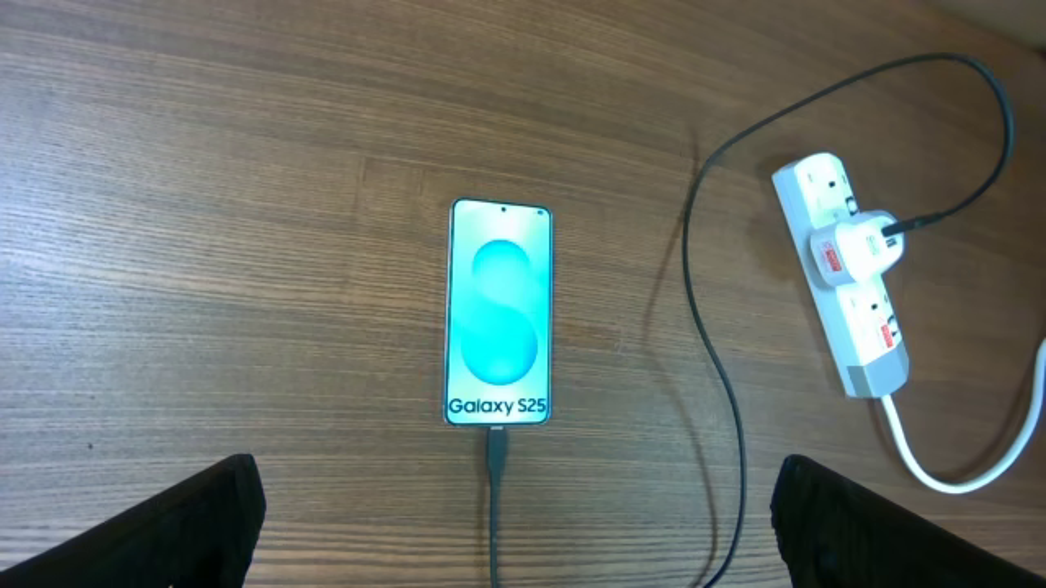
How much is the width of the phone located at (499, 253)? Roughly 6.9 centimeters.
